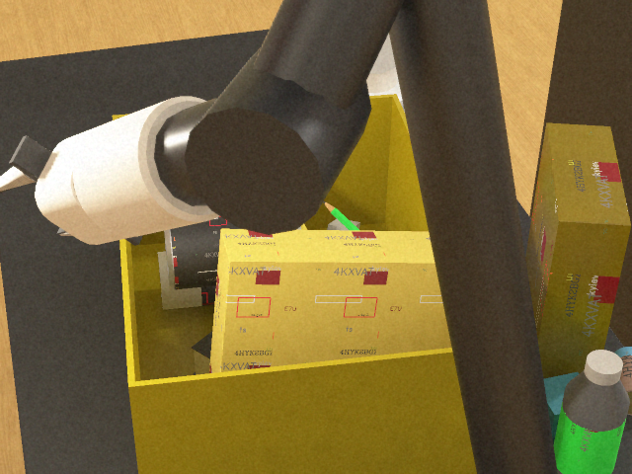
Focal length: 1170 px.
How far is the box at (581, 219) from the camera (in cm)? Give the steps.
True size ≈ 24.0 cm
Edge pixels: (557, 375), (596, 126)
Size in the image = √((596 - 557)² + (375 - 126)²) = 252 px
Depth = focal length × true size / size in the image = 1170 × 24.0 / 252 = 111.4 cm
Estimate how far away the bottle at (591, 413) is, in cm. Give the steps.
True size ≈ 5.4 cm
Edge pixels: (561, 407), (626, 420)
Size in the image = √((626 - 561)² + (420 - 407)²) = 66 px
Depth = focal length × true size / size in the image = 1170 × 5.4 / 66 = 95.7 cm
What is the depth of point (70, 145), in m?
0.645
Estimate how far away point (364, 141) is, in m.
1.274
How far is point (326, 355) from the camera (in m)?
1.004
